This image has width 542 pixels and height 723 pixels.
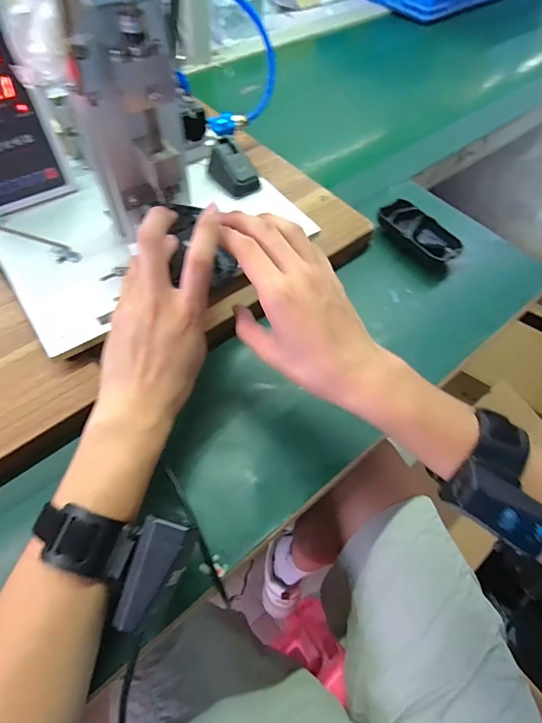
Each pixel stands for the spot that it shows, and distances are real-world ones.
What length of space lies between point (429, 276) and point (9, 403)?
46.5cm

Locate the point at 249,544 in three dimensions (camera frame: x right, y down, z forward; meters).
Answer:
(-0.017, 0.150, 0.338)

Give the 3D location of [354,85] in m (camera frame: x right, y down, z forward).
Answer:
(0.247, -0.814, 1.217)

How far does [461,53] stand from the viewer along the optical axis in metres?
1.163

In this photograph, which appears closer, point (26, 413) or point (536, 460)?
point (26, 413)

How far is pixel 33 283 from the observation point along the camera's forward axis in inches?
15.65

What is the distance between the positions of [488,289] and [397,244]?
0.120 meters

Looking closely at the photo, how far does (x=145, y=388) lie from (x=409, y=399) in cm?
18.9

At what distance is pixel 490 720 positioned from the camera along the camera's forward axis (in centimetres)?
39.1

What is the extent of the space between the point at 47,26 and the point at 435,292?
42.5cm

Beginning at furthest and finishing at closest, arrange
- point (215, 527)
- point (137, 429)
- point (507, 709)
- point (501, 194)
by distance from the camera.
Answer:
1. point (501, 194)
2. point (507, 709)
3. point (215, 527)
4. point (137, 429)

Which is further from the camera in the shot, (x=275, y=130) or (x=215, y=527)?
(x=275, y=130)

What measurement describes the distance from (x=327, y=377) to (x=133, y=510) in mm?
163

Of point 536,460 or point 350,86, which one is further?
point 350,86

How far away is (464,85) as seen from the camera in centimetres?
124.6

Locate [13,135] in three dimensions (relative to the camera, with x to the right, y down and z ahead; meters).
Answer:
(-0.251, -0.219, 0.401)

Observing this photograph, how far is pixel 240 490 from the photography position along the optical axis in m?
0.359

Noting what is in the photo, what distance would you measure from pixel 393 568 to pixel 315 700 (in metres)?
0.166

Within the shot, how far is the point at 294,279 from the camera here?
0.290 metres

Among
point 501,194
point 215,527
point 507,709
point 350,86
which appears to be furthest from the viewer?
point 350,86

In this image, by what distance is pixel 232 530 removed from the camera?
1.122ft

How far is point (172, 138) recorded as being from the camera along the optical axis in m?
0.343

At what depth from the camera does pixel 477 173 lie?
1.094 metres
